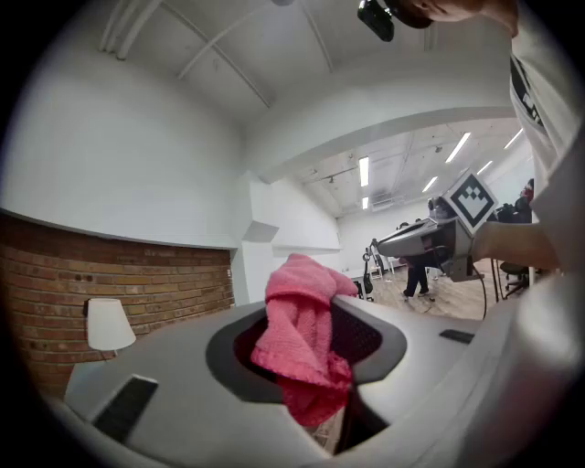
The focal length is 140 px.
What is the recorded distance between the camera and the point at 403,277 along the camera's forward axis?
12.088ft

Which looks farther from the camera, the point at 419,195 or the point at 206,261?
the point at 419,195

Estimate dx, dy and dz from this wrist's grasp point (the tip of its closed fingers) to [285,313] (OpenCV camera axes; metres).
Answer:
(-0.017, 0.002, -0.026)

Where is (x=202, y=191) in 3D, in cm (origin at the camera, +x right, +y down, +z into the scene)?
(-75.7, -30.7, 93.1)

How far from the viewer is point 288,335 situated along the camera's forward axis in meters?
0.070

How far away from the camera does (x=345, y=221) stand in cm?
569.1

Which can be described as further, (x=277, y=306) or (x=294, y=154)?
(x=294, y=154)

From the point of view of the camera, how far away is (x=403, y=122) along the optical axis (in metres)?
0.805

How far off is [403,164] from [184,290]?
16.979 feet

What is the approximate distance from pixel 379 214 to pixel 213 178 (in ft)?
19.066

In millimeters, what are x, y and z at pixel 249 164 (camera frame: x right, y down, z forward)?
(-540, -722, 1384)

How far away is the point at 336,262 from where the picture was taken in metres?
4.858

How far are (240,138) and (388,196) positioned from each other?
214.67 inches

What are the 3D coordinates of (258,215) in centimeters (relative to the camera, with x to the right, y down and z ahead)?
(-36.3, -13.6, 118.8)

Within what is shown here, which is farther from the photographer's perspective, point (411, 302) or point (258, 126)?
point (411, 302)

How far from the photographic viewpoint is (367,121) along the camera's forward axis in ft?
2.881

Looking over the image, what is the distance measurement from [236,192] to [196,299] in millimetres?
990

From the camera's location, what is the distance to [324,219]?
421.2cm

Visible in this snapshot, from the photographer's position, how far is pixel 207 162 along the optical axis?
1012 mm

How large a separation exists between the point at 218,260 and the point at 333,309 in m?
1.231

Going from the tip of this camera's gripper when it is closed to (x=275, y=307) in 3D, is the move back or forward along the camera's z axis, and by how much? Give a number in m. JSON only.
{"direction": "back", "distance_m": 0.024}

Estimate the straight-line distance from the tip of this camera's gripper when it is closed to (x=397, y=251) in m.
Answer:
0.164

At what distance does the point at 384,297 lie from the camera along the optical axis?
2.638 meters

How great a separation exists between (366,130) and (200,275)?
1742 millimetres

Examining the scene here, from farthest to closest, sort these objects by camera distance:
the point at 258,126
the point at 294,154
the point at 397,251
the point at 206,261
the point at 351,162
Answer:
1. the point at 351,162
2. the point at 258,126
3. the point at 294,154
4. the point at 206,261
5. the point at 397,251

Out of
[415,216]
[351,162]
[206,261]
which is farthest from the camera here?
[415,216]

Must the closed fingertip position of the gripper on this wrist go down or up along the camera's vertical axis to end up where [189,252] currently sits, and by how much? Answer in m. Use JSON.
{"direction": "down", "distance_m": 0.111}
